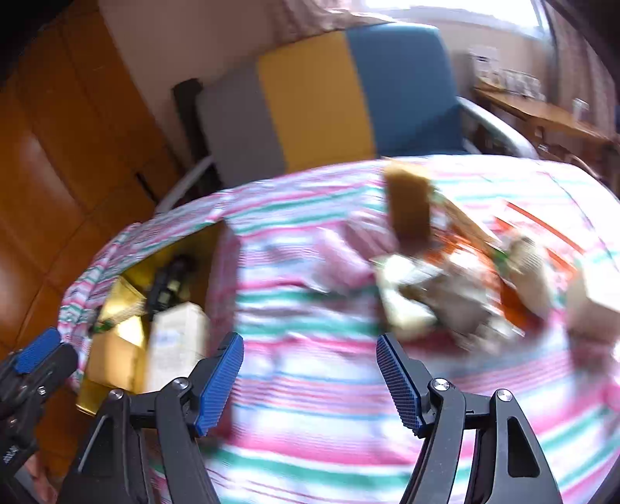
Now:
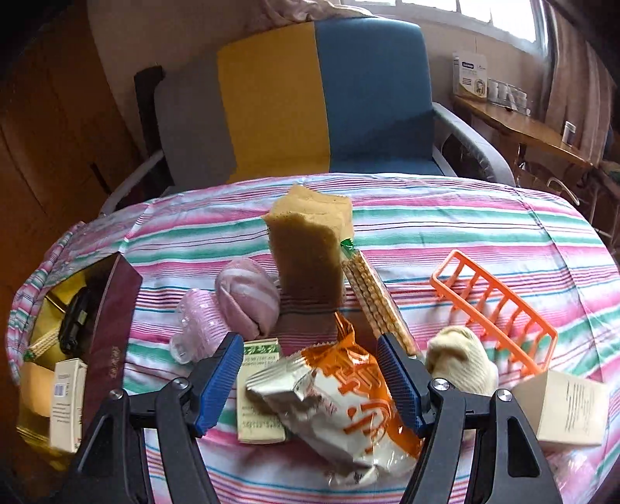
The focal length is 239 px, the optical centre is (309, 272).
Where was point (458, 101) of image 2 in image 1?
[479, 93]
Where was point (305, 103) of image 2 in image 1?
[347, 105]
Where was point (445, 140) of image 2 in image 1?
[474, 131]
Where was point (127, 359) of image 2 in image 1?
[242, 308]
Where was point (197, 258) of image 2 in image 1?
[300, 222]
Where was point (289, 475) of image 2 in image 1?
[431, 365]
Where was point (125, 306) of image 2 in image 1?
[236, 263]
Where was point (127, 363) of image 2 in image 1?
[243, 312]
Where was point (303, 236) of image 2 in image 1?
[412, 185]
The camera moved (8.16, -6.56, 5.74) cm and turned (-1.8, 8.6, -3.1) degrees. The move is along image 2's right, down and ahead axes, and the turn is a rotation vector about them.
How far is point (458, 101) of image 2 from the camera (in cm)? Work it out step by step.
In image 1: (479, 93)
Lens distortion: too large to triangulate
Estimated depth: about 64.6 cm
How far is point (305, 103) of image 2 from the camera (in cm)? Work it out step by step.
In image 1: (347, 105)
Lens distortion: too large to triangulate
Estimated depth: about 65.8 cm
